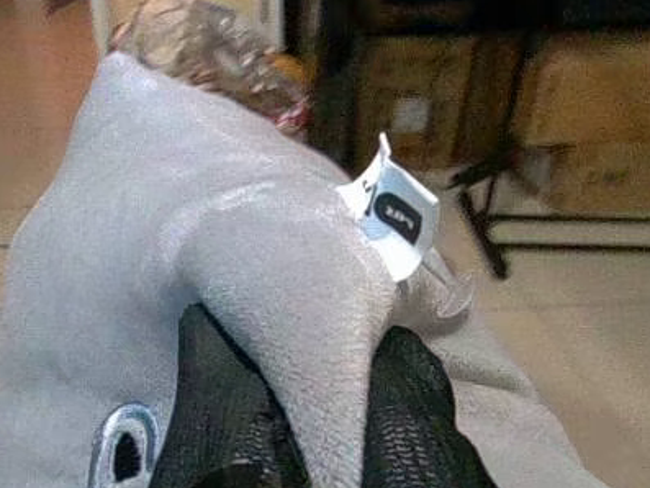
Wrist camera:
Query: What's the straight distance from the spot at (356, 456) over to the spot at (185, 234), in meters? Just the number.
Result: 0.042
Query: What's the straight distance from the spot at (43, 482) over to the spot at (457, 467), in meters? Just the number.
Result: 0.097
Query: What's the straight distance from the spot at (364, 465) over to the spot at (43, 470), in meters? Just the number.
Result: 0.091
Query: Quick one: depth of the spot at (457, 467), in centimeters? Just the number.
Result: 6.2
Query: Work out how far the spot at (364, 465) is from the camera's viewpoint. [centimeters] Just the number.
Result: 6.1
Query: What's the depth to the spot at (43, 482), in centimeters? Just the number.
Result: 12.5
